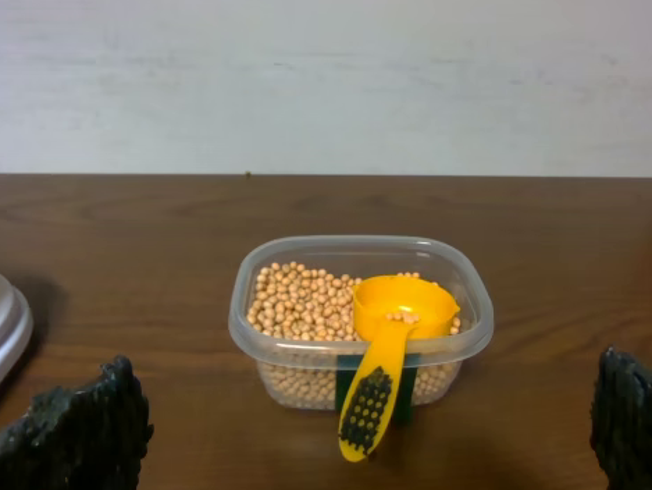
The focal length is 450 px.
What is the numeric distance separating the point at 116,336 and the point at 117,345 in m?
0.011

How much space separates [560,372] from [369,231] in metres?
0.239

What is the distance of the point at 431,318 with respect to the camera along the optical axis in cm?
29.2

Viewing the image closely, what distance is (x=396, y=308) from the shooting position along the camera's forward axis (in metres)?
0.306

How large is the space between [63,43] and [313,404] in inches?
19.52

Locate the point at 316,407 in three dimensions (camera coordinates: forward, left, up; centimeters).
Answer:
(28.4, 0.6, -10.2)

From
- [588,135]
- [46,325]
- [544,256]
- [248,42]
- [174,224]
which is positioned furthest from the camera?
[588,135]

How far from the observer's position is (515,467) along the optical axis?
256mm

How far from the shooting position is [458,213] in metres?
0.534

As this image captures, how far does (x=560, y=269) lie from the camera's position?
0.439 meters

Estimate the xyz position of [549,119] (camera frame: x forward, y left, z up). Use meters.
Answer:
(0.600, -0.310, 0.174)

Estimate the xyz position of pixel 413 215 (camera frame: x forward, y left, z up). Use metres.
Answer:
(0.527, -0.104, 0.035)

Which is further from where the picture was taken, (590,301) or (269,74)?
(269,74)

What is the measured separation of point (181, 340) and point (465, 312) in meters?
0.209

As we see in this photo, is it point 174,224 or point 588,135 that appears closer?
point 174,224

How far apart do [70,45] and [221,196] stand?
0.768 ft

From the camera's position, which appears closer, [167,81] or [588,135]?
[167,81]

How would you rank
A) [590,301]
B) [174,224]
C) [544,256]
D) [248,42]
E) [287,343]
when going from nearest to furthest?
[287,343]
[590,301]
[544,256]
[174,224]
[248,42]

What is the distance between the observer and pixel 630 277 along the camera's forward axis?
430 millimetres

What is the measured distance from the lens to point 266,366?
0.265 meters

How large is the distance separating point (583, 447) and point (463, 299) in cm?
11.4

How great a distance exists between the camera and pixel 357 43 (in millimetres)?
538

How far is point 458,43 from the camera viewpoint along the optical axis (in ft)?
1.788
